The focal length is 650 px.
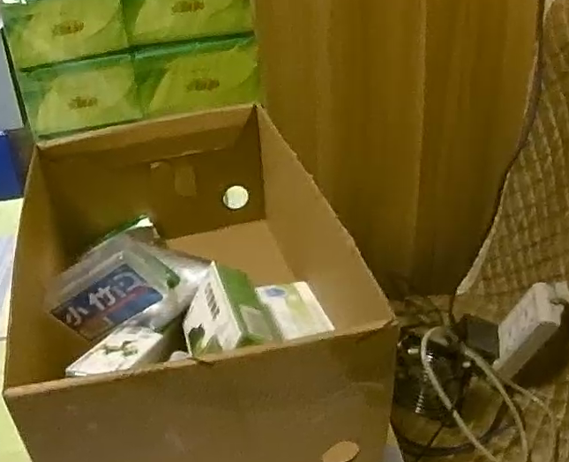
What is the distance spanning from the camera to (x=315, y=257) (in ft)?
1.649

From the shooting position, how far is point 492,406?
877mm

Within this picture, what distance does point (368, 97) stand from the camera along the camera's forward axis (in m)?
0.990

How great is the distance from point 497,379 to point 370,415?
57.6cm

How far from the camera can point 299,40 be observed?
924mm

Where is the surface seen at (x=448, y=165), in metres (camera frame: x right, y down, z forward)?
(0.275, -0.114, 1.085)

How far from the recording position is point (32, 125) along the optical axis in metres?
0.698

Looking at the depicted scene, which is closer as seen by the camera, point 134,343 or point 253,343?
point 253,343

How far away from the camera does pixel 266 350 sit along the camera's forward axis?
1.079 feet

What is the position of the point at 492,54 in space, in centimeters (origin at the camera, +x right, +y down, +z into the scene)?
(33.3, -28.6, 99.2)

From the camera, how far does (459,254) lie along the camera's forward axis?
1188mm

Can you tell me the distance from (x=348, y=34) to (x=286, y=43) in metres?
0.093

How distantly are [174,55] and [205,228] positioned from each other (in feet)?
0.617

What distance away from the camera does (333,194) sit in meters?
1.073

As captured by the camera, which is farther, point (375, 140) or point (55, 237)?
point (375, 140)

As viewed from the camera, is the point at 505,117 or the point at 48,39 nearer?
the point at 48,39

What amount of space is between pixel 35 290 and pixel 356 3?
657mm
